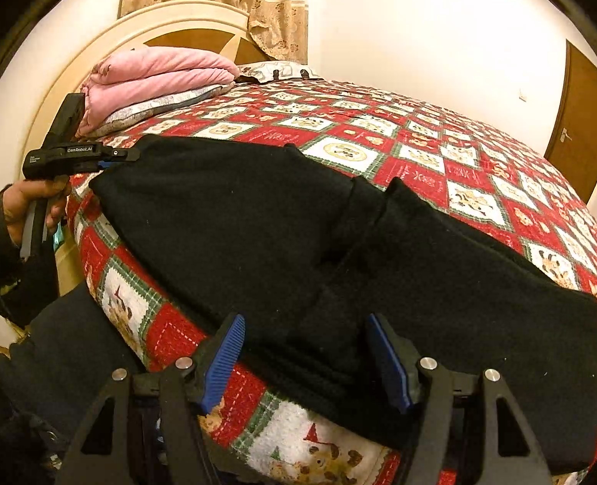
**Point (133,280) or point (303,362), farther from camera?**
Point (133,280).

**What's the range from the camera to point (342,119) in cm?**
40.9 cm.

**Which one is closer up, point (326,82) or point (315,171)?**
Point (315,171).

